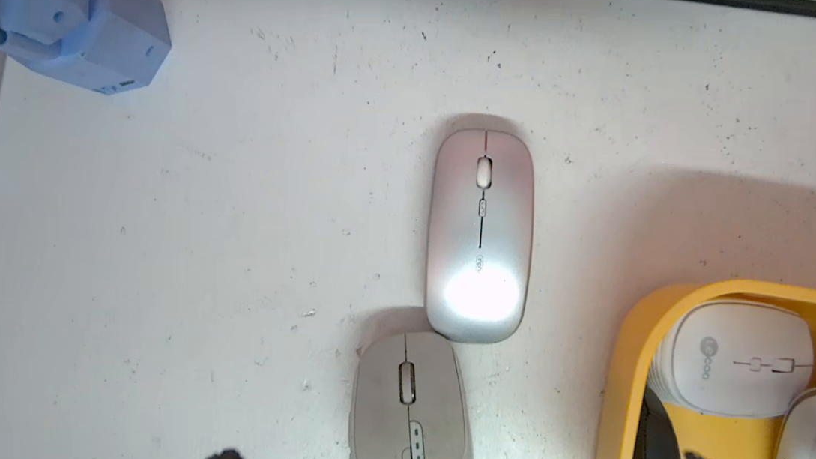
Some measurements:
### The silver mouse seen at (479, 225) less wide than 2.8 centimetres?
No

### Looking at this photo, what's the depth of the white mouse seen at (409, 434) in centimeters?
It's 25.2 centimetres away.

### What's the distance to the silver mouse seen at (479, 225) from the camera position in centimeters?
It's about 26.6 centimetres away.

